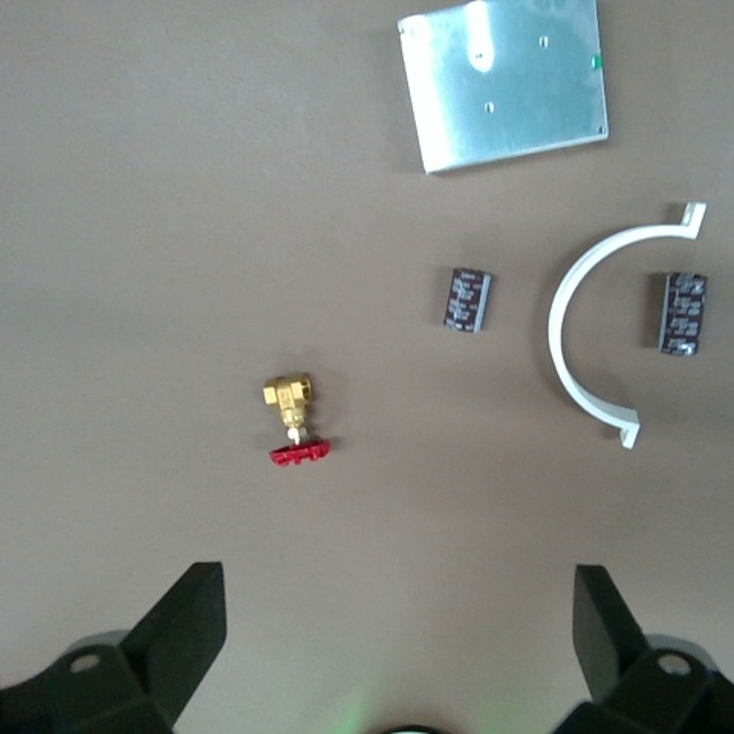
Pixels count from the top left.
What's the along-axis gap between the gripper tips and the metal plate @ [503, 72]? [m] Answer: Approx. 0.256 meters.
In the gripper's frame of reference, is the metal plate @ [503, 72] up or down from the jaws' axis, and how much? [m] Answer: Move the gripper 0.244 meters up.
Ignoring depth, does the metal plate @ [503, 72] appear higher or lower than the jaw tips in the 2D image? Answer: In the 2D image, the metal plate @ [503, 72] appears higher than the jaw tips.
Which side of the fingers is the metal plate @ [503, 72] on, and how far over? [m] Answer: Estimate: 0.056 meters to the right.
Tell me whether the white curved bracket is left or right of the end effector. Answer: From what I can see, right.
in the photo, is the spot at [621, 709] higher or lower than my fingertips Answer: In the photo, the spot at [621, 709] appears lower than the fingertips.
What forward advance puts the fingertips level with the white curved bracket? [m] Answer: About 0.326 meters, forward only.
